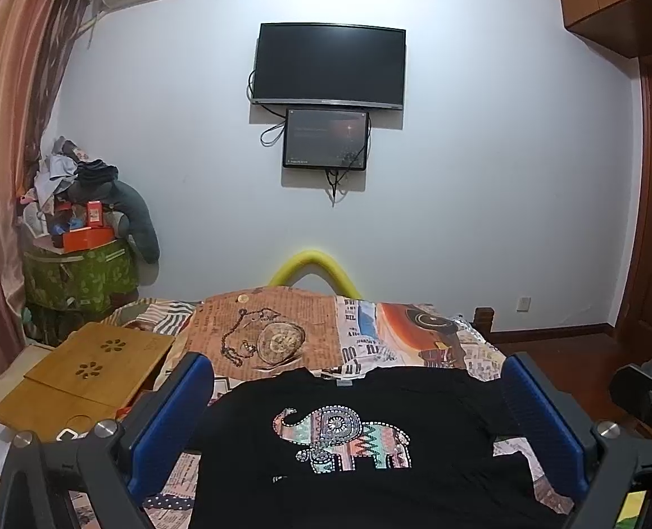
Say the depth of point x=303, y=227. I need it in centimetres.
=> It's about 172.5 cm away.
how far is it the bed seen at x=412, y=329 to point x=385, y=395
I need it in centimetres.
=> Somewhere around 37.3 cm.
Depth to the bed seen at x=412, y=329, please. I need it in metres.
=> Roughly 0.917 m from the viewpoint.
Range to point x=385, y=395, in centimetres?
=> 57.3 cm or so.
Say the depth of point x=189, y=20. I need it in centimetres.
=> Estimated at 144.0 cm.
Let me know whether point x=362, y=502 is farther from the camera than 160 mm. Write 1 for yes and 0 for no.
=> 1
